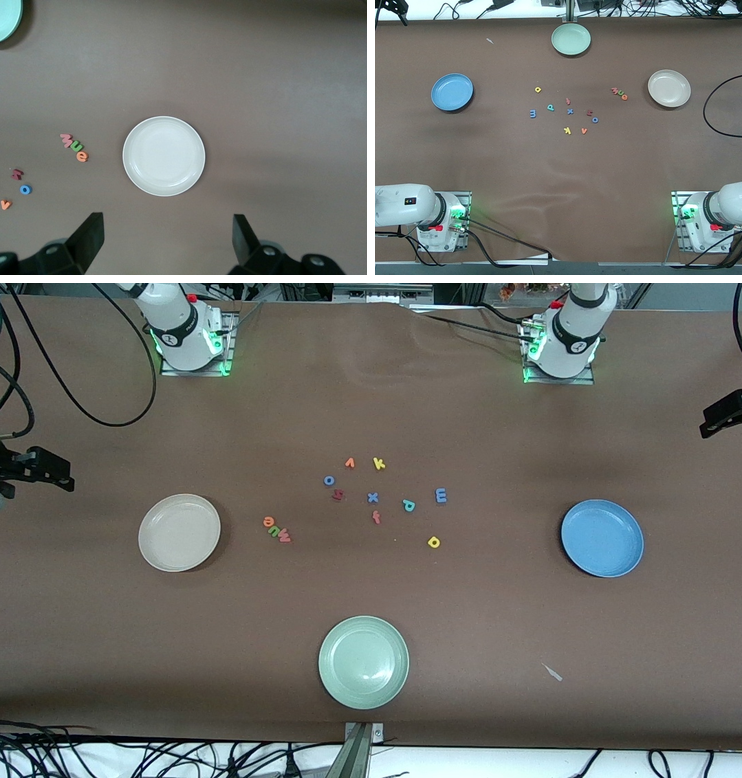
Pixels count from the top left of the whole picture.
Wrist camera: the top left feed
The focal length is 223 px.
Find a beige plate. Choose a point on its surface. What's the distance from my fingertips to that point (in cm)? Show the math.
Where the fingertips would meet: pixel (170, 219), depth ~ 16.4 cm
Beige plate: pixel (164, 155), depth ~ 55.3 cm
Forward = object depth - fingertip depth = 55.3 - 16.4 = 38.9 cm
Right of the fingertips ~ -3.9 cm
Down from the fingertips ~ -1.6 cm
Distance = sqrt(forward**2 + right**2 + down**2) = sqrt(38.9**2 + (-3.9)**2 + (-1.6)**2) = 39.1 cm
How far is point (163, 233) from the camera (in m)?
0.594
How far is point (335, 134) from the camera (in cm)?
53.8
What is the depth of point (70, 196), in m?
0.585
